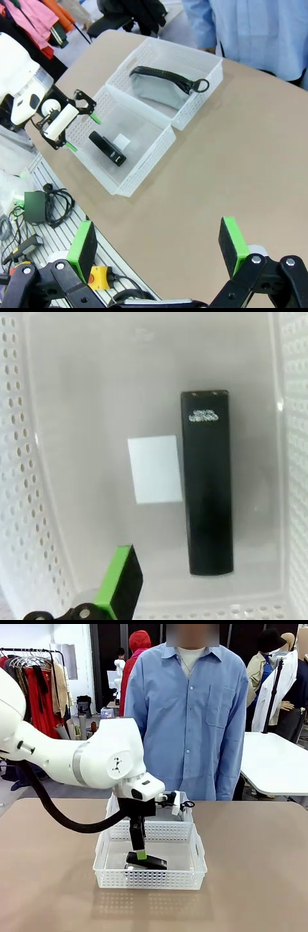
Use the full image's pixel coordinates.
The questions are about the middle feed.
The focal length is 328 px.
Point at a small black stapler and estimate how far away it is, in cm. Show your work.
Pixel: (207, 483)
Edges: (204, 391), (211, 576)
Span in the image = √((211 − 204)² + (576 − 391)²) = 185 px
True span ≈ 11.3 cm
Depth = focal length × true span ÷ span in the image = 328 × 11.3 ÷ 185 = 20.0 cm
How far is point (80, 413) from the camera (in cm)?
22.7
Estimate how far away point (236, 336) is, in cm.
21.4
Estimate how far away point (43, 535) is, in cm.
23.2
